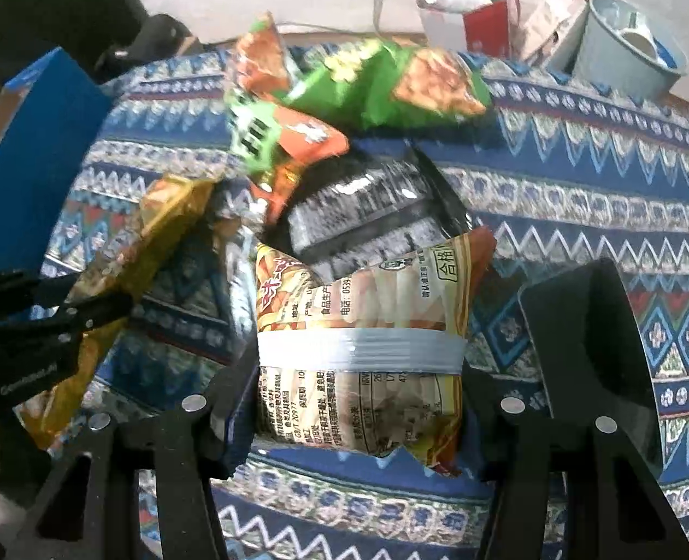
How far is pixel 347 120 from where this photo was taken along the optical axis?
0.195 m

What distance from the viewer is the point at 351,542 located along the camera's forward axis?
148 millimetres

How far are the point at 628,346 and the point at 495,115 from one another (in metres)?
0.178

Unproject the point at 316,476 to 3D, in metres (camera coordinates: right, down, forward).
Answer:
(-0.017, 0.113, 0.171)

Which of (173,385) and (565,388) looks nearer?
(565,388)

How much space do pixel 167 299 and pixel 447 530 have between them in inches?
9.34

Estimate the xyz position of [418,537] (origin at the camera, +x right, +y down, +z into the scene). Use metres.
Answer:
(0.040, 0.146, 0.146)

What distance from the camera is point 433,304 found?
0.266 feet

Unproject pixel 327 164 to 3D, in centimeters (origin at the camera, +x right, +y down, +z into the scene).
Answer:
(-1.0, -6.9, 19.5)

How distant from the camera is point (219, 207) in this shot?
0.766 feet

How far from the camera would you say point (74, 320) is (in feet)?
0.435

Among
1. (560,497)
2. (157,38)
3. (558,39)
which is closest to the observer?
(560,497)

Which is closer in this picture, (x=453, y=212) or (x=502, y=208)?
(x=453, y=212)

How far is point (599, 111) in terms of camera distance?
175 mm

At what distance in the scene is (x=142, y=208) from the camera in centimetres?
19.5

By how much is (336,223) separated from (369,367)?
0.405 feet

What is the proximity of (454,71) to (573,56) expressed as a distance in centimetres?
63.7

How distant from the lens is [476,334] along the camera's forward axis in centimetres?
18.5

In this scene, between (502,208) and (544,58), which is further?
(544,58)

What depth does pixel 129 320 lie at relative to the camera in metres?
0.220

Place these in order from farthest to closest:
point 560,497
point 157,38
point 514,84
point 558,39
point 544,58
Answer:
point 157,38 > point 544,58 > point 558,39 > point 514,84 > point 560,497

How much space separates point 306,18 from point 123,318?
875 mm

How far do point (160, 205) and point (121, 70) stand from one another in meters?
0.886
